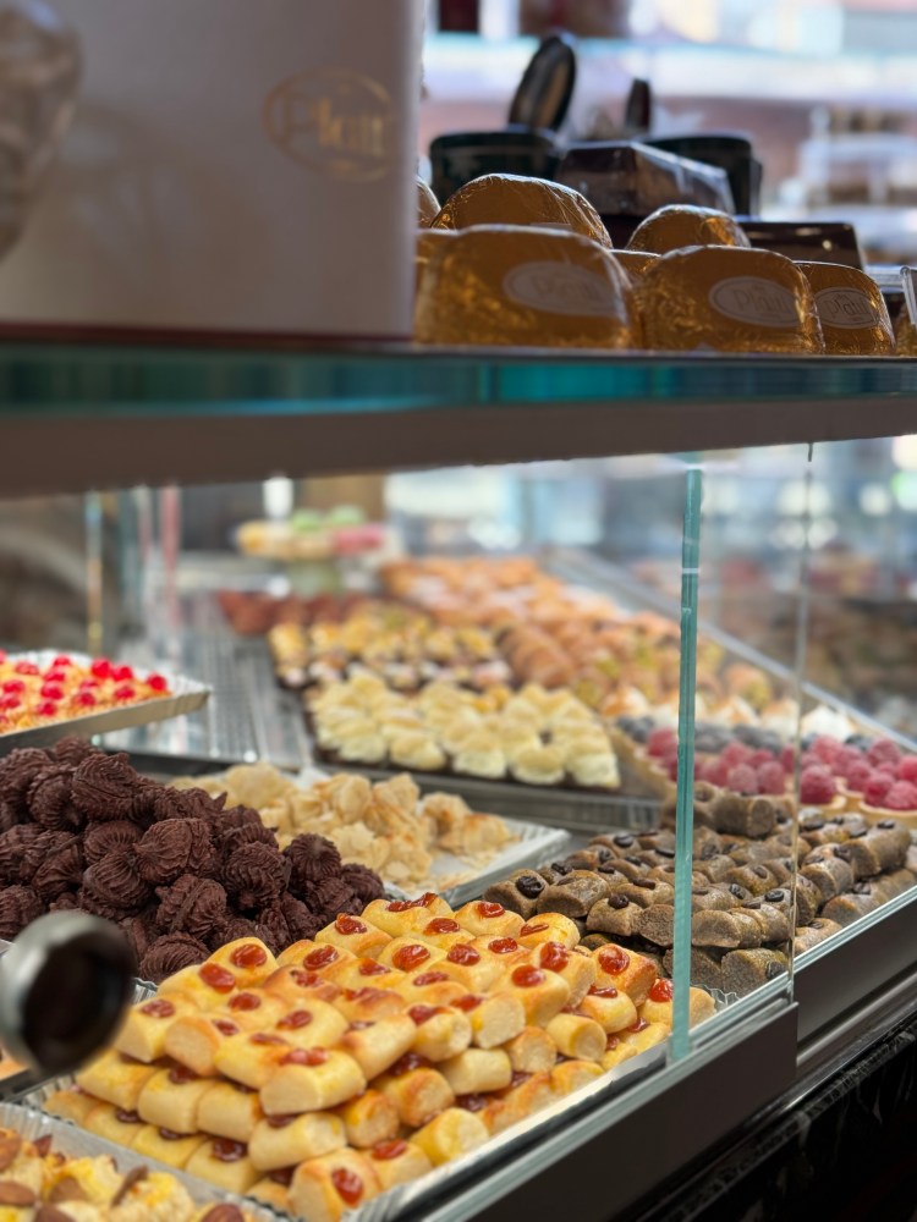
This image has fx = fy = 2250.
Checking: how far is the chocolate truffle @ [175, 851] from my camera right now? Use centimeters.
126.0cm
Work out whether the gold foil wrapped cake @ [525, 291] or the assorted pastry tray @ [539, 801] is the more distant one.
The assorted pastry tray
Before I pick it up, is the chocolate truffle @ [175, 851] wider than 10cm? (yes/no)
No
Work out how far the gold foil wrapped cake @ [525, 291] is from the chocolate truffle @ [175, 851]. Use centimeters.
41.7cm
